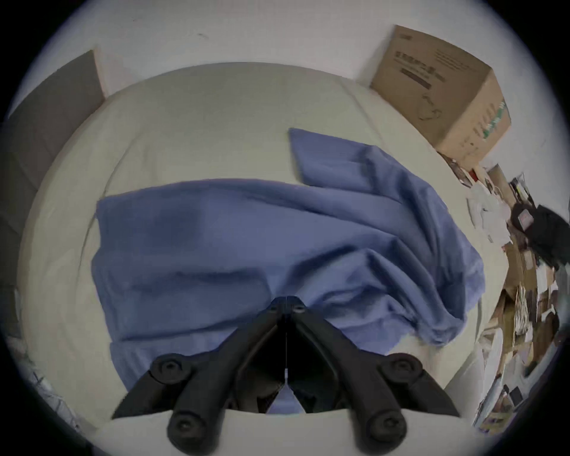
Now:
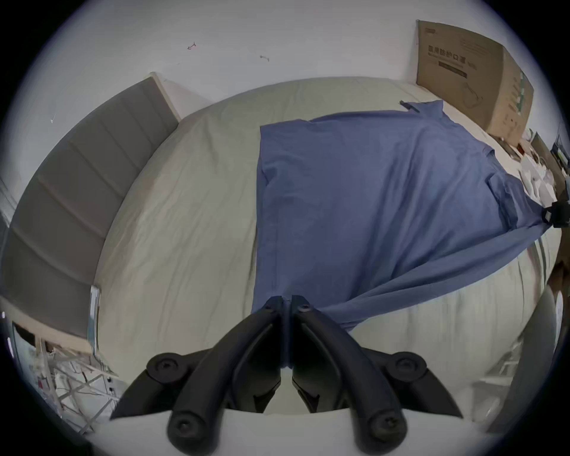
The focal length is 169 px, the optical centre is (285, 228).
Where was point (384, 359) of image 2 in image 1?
on the gripper
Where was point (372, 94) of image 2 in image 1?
[299, 85]
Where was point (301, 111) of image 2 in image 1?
[190, 100]
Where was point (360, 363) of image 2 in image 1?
on the gripper
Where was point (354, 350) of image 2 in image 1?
on the gripper
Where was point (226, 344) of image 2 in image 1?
on the gripper
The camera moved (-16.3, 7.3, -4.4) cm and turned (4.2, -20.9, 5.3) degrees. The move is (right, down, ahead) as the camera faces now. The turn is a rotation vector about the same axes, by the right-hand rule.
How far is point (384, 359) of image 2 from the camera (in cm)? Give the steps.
Same point in image 1: it moves with the camera, so can't triangulate
Depth ≈ 4.7 cm
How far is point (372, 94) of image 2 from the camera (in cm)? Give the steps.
Same point in image 1: (299, 85)
Lens distortion: too large to triangulate
Depth ≈ 41.5 cm
